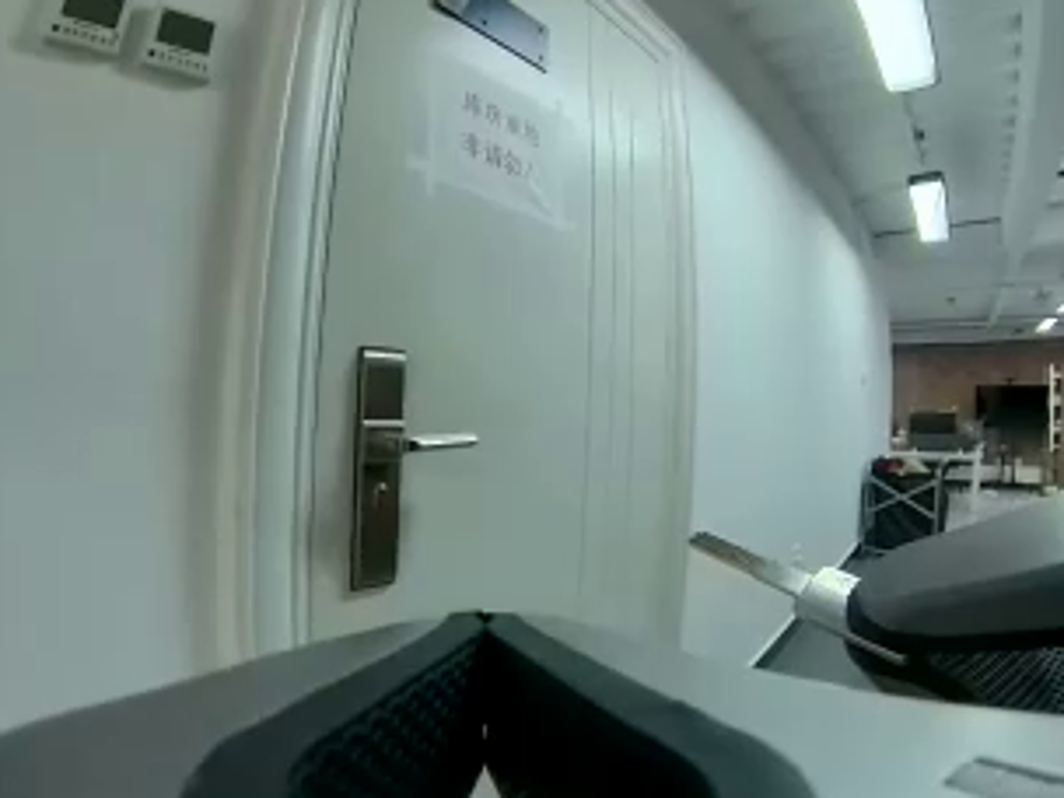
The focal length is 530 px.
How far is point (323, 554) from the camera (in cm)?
64.1
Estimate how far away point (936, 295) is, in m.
3.525
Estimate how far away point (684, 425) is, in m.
1.235
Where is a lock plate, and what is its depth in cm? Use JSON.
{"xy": [379, 477], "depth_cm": 69.1}
